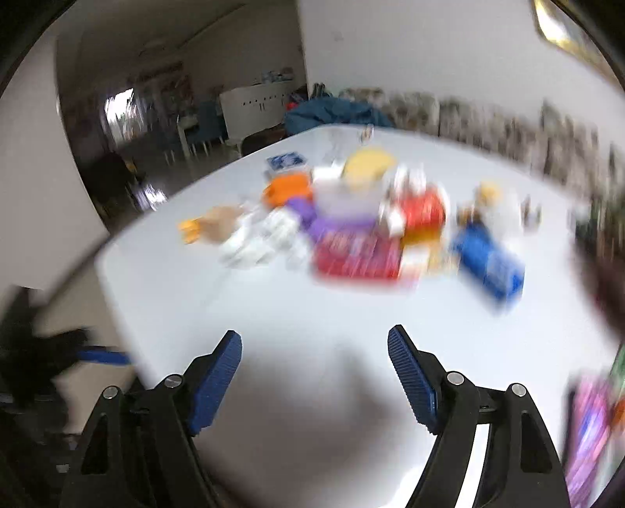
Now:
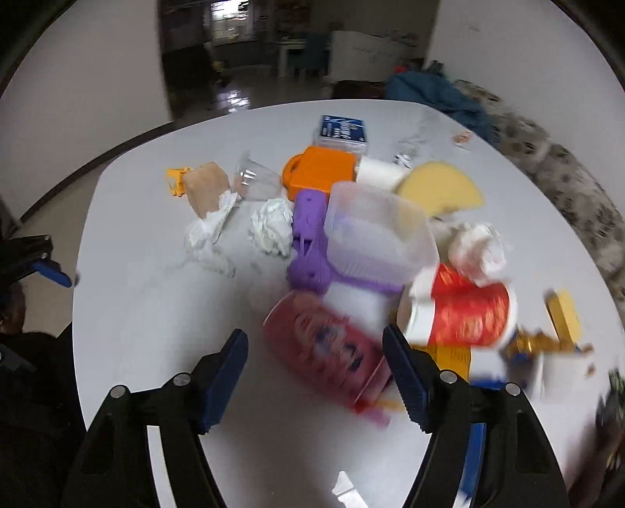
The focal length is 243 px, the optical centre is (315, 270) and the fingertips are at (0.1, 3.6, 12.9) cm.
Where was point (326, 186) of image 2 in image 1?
[300, 193]
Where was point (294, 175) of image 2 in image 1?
[275, 197]
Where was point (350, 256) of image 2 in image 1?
[337, 216]
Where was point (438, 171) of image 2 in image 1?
[362, 156]
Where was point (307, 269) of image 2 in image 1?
[317, 232]
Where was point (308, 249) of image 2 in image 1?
[311, 224]
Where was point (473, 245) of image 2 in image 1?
[402, 180]
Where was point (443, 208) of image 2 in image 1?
[375, 173]
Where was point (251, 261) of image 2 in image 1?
[277, 246]
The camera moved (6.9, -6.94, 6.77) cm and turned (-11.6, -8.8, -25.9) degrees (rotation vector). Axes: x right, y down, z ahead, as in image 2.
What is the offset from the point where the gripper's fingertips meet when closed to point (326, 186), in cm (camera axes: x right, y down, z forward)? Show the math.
In image 1: (300, 193)
Lens distortion: small
Without the rotation = (300, 193) rotated by (11.6, 8.8, 25.9) degrees = (387, 145)
Shift in x = 387 − 326 = 61 px
Pixels from centre = 387 − 315 = 72 px
Depth = (focal length × move right − pixels from centre × move ahead) ÷ shift = (243 × 6.9 − 72 × 6.77) ÷ 61 = (1676.7 − 487.44) ÷ 61 = 1189.26 ÷ 61 = 19.5 cm
Right of the camera ≈ 0.9 cm
Down from the camera ≈ -7.0 cm
From the fingertips = (right, down, depth) − fingertips = (0.9, -7.0, 19.5) − (0.1, 3.6, 12.9) = (0.8, -10.6, 6.6) cm
Is that point where the fingertips would close? no
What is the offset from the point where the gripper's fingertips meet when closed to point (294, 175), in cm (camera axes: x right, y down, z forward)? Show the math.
In image 1: (275, 197)
Lens distortion: small
Without the rotation = (275, 197) rotated by (11.6, 8.8, 25.9) degrees = (360, 138)
Shift in x = 360 − 294 = 66 px
Pixels from centre = 360 − 315 = 45 px
Depth = (focal length × move right − pixels from centre × move ahead) ÷ shift = (243 × 6.9 − 45 × 6.77) ÷ 66 = (1676.7 − 304.65) ÷ 66 = 1372.05 ÷ 66 = 20.8 cm
Right of the camera ≈ -1.9 cm
Down from the camera ≈ -8.6 cm
From the fingertips = (right, down, depth) − fingertips = (-1.9, -8.6, 20.8) − (0.1, 3.6, 12.9) = (-2.0, -12.2, 7.9) cm
Is that point where the fingertips would close? no
